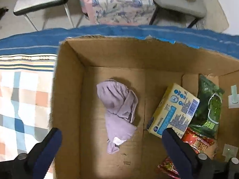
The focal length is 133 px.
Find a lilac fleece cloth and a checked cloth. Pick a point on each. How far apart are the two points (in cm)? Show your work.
Lilac fleece cloth: at (119, 113), depth ≈ 19.4 cm
Checked cloth: at (2, 108), depth ≈ 23.2 cm
Offset in the image plane ≈ 26.6 cm
Depth offset = 23.2 - 19.4 = 3.8 cm
Straight-line distance = sqrt(offset in the image plane^2 + depth offset^2) = sqrt(26.6^2 + 3.8^2) = 26.9 cm
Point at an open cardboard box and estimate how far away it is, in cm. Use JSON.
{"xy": [69, 95], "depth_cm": 18.1}
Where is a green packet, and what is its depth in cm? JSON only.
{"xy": [209, 108], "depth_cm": 19.3}
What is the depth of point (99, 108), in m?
0.237
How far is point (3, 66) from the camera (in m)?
0.243
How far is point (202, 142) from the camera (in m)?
0.196
